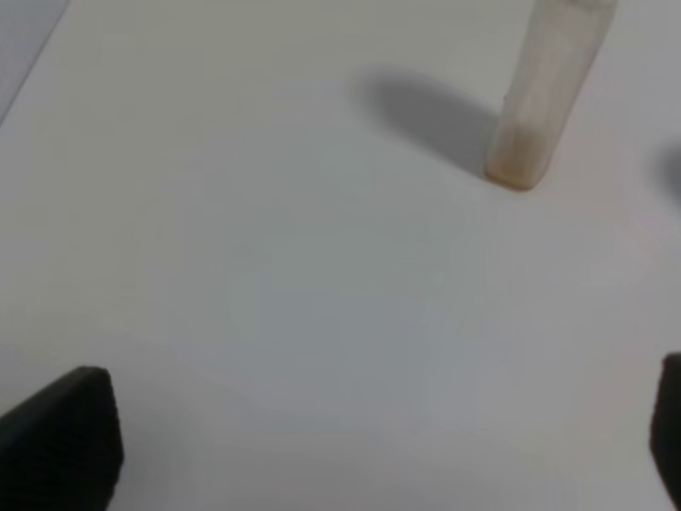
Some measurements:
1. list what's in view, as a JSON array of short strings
["translucent bottle-like object", "white surface", "black gripper fingers"]
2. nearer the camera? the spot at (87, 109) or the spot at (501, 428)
the spot at (501, 428)
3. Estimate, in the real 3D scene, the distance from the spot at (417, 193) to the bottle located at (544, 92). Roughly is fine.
105mm
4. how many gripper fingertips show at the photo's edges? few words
two fingertips
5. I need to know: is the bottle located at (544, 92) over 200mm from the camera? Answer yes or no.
yes
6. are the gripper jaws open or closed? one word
open
